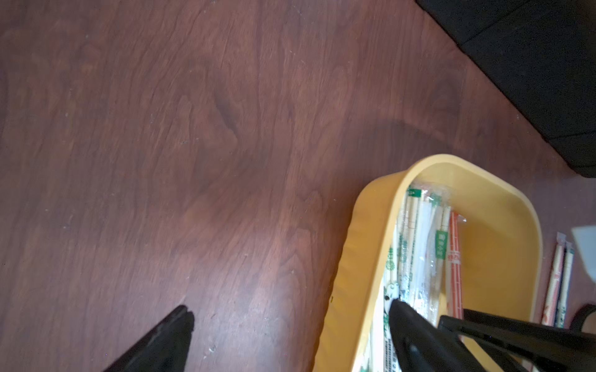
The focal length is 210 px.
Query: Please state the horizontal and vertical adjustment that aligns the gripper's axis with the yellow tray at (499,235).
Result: right: 19.6 cm and down: 4.0 cm
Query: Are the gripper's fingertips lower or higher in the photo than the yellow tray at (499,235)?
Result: lower
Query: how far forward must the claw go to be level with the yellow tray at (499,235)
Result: 9.6 cm
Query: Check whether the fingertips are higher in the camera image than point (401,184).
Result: no
